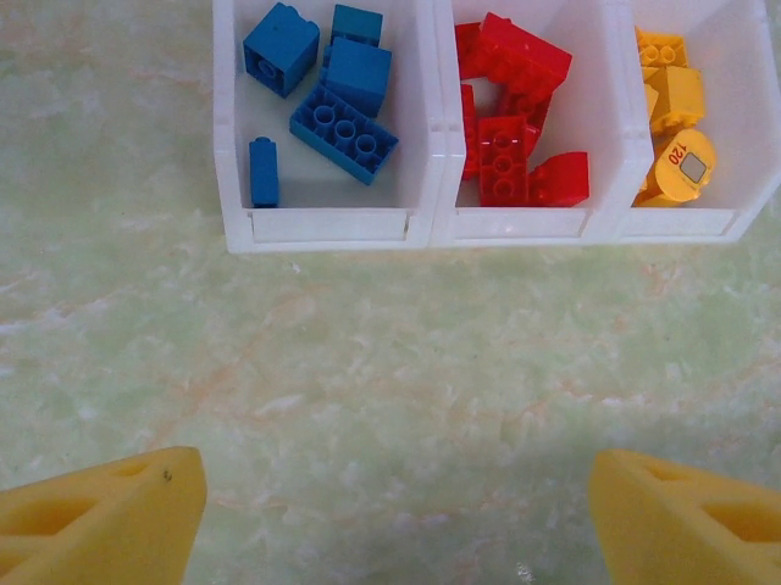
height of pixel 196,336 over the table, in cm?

0.0 cm

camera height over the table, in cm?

31.3 cm

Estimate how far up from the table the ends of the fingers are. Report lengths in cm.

21.7 cm

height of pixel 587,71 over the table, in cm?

5.8 cm

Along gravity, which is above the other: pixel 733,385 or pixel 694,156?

Pixel 694,156

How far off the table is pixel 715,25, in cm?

5.1 cm

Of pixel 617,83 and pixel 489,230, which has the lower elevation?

Pixel 489,230

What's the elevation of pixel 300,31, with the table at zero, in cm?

3.5 cm

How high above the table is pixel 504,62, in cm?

4.9 cm

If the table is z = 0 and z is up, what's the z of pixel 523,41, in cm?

5.9 cm

